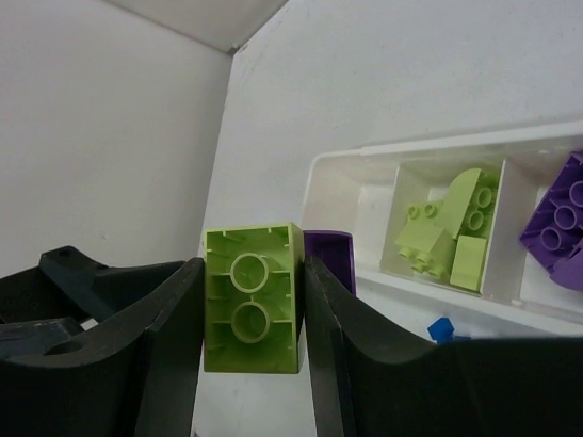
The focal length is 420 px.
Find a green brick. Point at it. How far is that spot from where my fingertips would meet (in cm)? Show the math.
Where the fingertips would meet: at (255, 265), depth ≈ 14.9 cm
Green brick: at (250, 298), depth ≈ 13.4 cm
Forward = object depth - fingertip depth = 13.4 - 14.9 = -1.5 cm
Right of the fingertips ≈ -0.1 cm
Down from the fingertips ≈ 0.9 cm
Distance = √(forward² + right² + down²) = √((-1.5)² + (-0.1)² + 0.9²) = 1.8 cm
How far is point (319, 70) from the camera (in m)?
0.546
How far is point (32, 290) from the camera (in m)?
0.250
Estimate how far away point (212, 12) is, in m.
0.802
